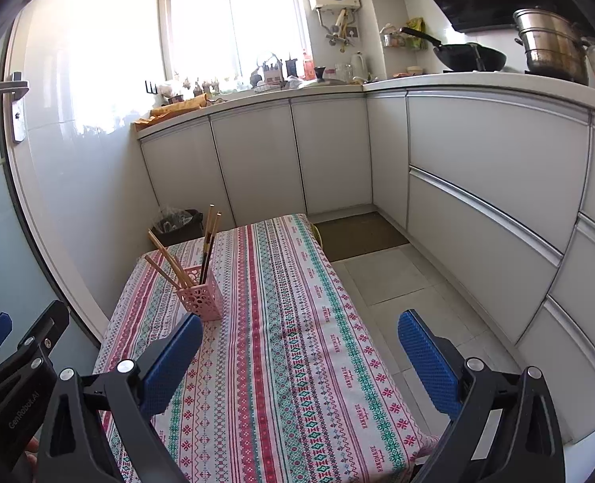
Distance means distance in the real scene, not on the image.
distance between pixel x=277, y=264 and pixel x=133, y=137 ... 1.011 metres
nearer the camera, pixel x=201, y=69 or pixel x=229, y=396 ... pixel x=229, y=396
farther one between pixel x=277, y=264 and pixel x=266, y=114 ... pixel x=266, y=114
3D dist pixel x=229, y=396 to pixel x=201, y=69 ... 1.946 metres
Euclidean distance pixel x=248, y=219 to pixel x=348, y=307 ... 0.970 metres
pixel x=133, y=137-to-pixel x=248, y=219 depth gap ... 0.388 metres
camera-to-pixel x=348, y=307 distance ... 0.456 metres
